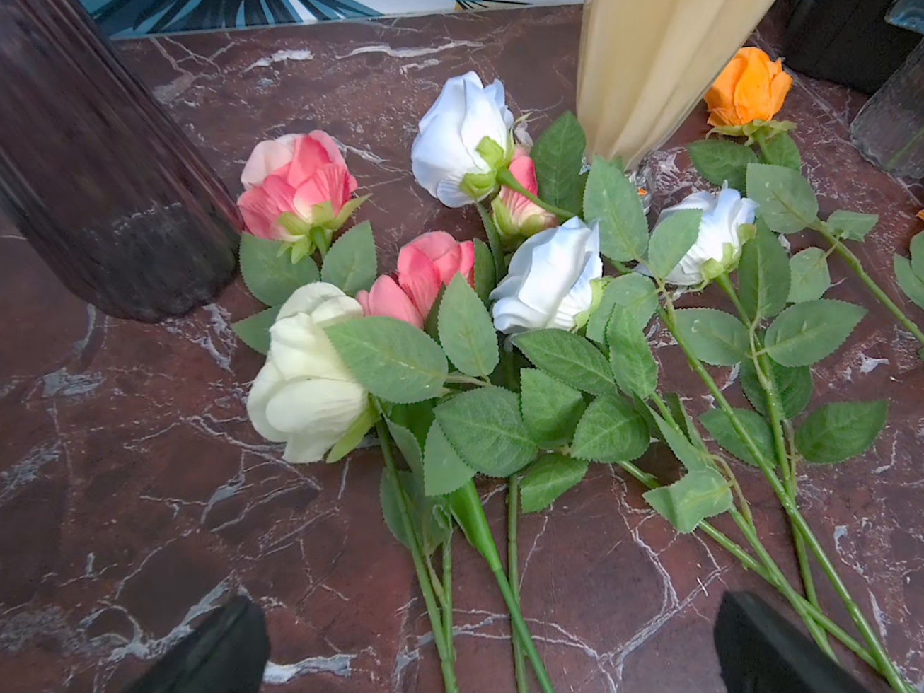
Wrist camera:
Q1. Along the line the hand is pointing, how far ahead of the fingertips does the orange tulip at pixel column 743, row 99 lie? Give it in millimeters. Digits only.
A1. 371

Q2. Camera view: the orange tulip at pixel column 743, row 99 left or right of the gripper?
A2. right

Q3. Is the orange tulip at pixel column 743, row 99 higher or lower than the gripper's aim point in the wrist camera, and by what distance? Give it in millimeters.
A3. 79 up

